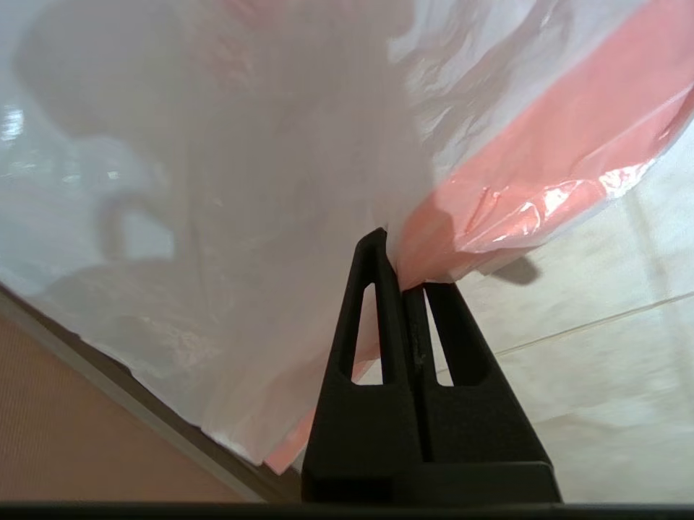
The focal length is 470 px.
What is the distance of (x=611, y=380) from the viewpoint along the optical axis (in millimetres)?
327

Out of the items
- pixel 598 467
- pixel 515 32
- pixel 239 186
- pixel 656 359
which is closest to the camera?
pixel 515 32

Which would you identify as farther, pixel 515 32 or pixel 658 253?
pixel 658 253

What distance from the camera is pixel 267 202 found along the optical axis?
0.24m

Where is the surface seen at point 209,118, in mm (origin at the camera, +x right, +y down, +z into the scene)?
(-65, -67, 224)

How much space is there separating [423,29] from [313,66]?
48 millimetres

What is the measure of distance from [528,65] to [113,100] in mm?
185

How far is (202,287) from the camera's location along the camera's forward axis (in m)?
0.26

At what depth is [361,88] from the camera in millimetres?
202

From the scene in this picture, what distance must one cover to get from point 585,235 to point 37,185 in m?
0.29

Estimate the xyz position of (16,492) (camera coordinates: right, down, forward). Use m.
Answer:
(-0.166, 0.117, 0.236)

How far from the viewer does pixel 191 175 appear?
0.24 metres

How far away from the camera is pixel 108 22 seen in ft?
0.69

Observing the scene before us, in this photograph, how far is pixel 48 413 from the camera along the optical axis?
263 millimetres

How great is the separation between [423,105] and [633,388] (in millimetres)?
264

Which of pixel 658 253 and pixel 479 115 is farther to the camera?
pixel 658 253

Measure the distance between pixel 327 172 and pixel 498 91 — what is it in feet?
0.27

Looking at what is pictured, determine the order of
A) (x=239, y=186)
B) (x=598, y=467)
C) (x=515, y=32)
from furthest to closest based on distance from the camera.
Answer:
(x=598, y=467) → (x=239, y=186) → (x=515, y=32)

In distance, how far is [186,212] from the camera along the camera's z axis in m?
0.25

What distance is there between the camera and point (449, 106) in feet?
0.65

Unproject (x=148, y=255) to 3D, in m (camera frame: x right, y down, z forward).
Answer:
(-0.109, -0.003, 0.259)

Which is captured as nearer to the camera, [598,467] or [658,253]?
[658,253]

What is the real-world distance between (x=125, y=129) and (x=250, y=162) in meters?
0.06
